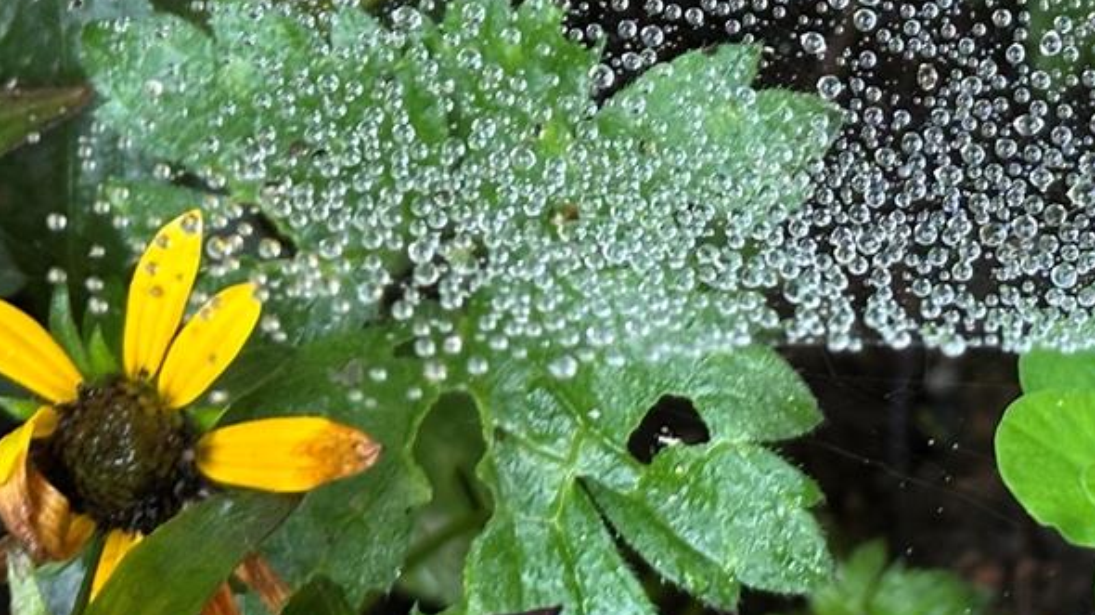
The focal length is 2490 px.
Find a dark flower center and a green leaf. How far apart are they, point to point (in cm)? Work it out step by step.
Dark flower center: pixel (121, 456), depth ≈ 24.6 cm
Green leaf: pixel (635, 500), depth ≈ 25.5 cm
Offset in the image plane ≈ 5.1 cm
Depth offset = 25.5 - 24.6 = 0.9 cm
Distance = sqrt(offset in the image plane^2 + depth offset^2) = sqrt(5.1^2 + 0.9^2) = 5.2 cm
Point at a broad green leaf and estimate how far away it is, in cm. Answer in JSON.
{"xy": [182, 567], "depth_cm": 23.4}
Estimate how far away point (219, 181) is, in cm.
25.6
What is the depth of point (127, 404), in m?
0.249
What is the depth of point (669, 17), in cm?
26.4
